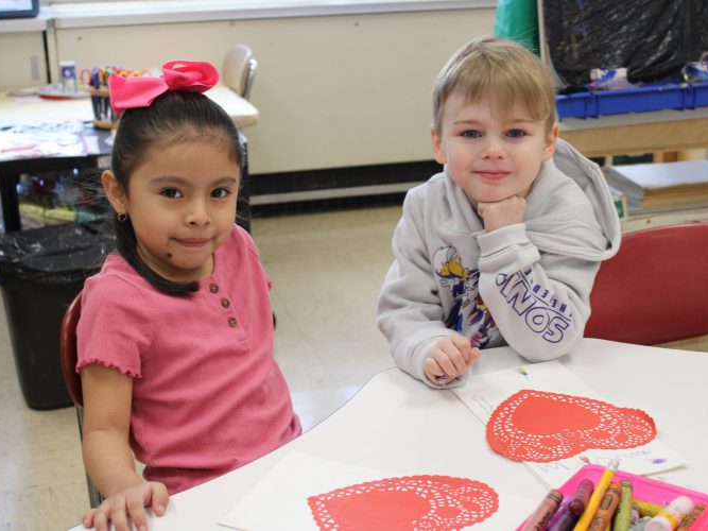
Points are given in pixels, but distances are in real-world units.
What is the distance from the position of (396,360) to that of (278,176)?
3117 millimetres

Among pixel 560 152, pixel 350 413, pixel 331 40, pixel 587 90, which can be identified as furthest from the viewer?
pixel 331 40

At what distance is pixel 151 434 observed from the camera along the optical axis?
118cm

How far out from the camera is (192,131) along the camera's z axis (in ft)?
3.75

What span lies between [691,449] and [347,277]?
259 cm

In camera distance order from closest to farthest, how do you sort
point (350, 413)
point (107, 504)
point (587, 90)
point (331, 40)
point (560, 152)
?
point (107, 504) < point (350, 413) < point (560, 152) < point (587, 90) < point (331, 40)

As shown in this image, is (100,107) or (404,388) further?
(100,107)

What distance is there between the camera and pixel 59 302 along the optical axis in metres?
2.44

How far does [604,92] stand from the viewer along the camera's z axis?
2.40m

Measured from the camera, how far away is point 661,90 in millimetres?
2450

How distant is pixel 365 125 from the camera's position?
4.24m

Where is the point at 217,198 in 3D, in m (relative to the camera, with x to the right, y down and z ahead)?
(-0.18, -0.09, 1.16)

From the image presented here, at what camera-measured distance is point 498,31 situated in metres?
2.66

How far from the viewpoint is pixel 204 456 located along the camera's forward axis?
121cm

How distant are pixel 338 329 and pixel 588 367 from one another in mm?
1893

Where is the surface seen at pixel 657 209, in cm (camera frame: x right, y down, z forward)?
(90, -17, 262)

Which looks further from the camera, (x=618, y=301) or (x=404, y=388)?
(x=618, y=301)

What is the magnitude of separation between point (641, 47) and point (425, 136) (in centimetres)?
183

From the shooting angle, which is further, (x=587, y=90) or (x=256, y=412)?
(x=587, y=90)

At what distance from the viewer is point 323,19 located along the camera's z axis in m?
4.05

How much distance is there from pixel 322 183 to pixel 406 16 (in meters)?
0.88

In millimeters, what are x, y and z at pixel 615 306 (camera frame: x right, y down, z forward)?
(427, 67, 1446)

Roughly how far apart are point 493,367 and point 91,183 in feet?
2.16
